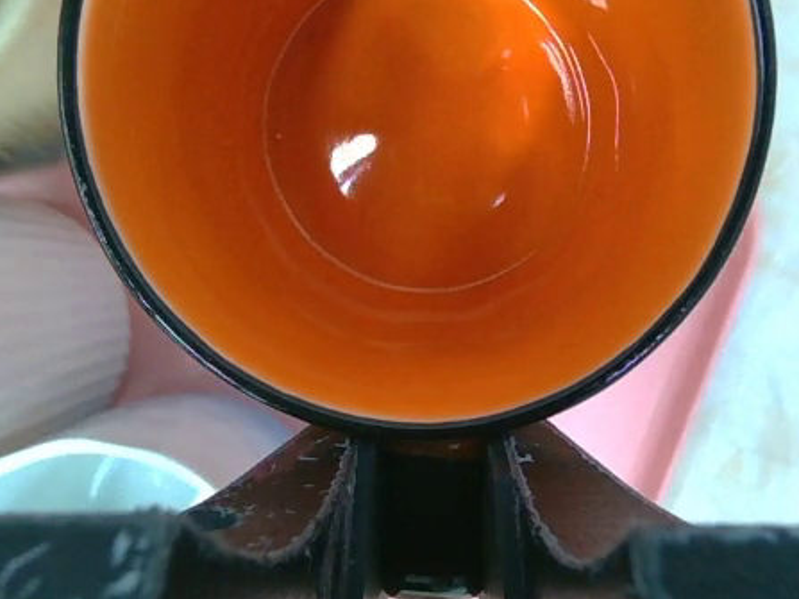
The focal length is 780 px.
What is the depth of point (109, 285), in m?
0.24
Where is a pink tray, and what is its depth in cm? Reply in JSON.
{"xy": [628, 426], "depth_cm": 25.6}
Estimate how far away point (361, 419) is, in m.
0.10
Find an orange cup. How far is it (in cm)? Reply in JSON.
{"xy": [417, 59], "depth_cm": 14.9}
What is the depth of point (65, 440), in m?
0.17
